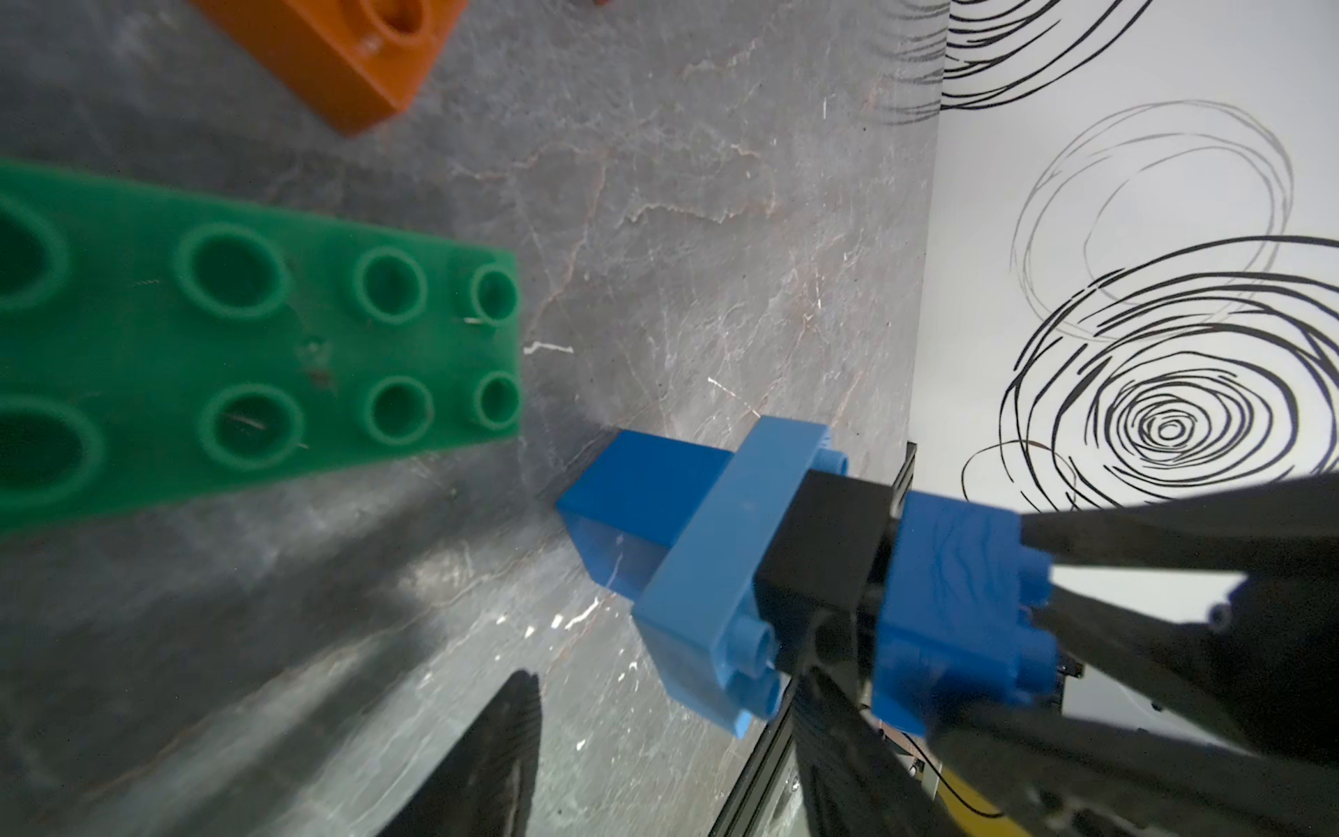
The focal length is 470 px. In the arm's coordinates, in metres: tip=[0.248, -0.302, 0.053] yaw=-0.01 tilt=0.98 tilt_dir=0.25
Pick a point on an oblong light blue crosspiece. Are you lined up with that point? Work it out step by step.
Oblong light blue crosspiece: at (724, 581)
Where the gripper would land if lowered vertically: (664, 688)
Offset right in the image ≈ 0.007 m
Offset up in the image ≈ 0.023 m
Image right, in the arm's axes = (cos(yaw), sin(yaw)) = (cos(-0.01), sin(-0.01)) = (1.000, -0.010)
Image up, in the arm's axes = (-sin(yaw), cos(yaw)) = (0.010, 1.000)
Move = offset right * image right + offset up * image up = 0.007 * (1.000, -0.010) + 0.023 * (0.010, 1.000) = (0.007, 0.023) m
Target = tip + move = (0.248, -0.302) + (0.007, 0.023) = (0.255, -0.279) m
Length of the move = sqrt(0.007^2 + 0.023^2) = 0.024 m
Lined up (within 0.02 m)? 0.024 >= 0.02, so no
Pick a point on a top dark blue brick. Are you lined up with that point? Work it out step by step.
Top dark blue brick: at (955, 609)
Where the gripper would land if lowered vertically: (664, 688)
Offset right in the image ≈ 0.018 m
Offset up in the image ≈ 0.025 m
Image right, in the arm's axes = (cos(yaw), sin(yaw)) = (cos(-0.01), sin(-0.01)) = (1.000, -0.010)
Image up, in the arm's axes = (-sin(yaw), cos(yaw)) = (0.010, 1.000)
Move = offset right * image right + offset up * image up = 0.018 * (1.000, -0.010) + 0.025 * (0.010, 1.000) = (0.018, 0.025) m
Target = tip + move = (0.248, -0.302) + (0.018, 0.025) = (0.266, -0.277) m
Length of the move = sqrt(0.018^2 + 0.025^2) = 0.031 m
Lined up (within 0.02 m)? 0.031 >= 0.02, so no
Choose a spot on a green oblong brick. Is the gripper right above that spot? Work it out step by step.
Green oblong brick: at (253, 340)
Where the gripper would land if lowered vertically: (664, 688)
Offset right in the image ≈ -0.048 m
Offset up in the image ≈ 0.068 m
Image right, in the arm's axes = (cos(yaw), sin(yaw)) = (cos(-0.01), sin(-0.01)) = (1.000, -0.010)
Image up, in the arm's axes = (-sin(yaw), cos(yaw)) = (0.010, 1.000)
Move = offset right * image right + offset up * image up = -0.048 * (1.000, -0.010) + 0.068 * (0.010, 1.000) = (-0.047, 0.068) m
Target = tip + move = (0.248, -0.302) + (-0.047, 0.068) = (0.201, -0.234) m
Length of the move = sqrt((-0.047)^2 + 0.068^2) = 0.083 m
Lined up (within 0.02 m)? 0.083 >= 0.02, so no
